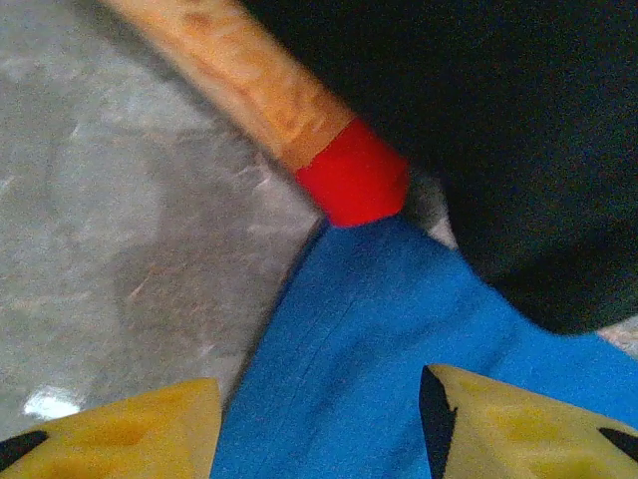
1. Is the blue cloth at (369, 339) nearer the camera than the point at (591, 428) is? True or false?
False.
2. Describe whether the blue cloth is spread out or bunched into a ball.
The blue cloth is lying mostly spread out, with slight wrinkles.
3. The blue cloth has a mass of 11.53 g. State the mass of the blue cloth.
11.53 g
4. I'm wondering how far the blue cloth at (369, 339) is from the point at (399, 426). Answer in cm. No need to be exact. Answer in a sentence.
The segment joining the point at (399, 426) and the blue cloth at (369, 339) has a length of 4 centimeters.
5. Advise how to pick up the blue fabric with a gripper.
Pinch an exposed edge and lift gently
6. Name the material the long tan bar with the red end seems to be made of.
Wood
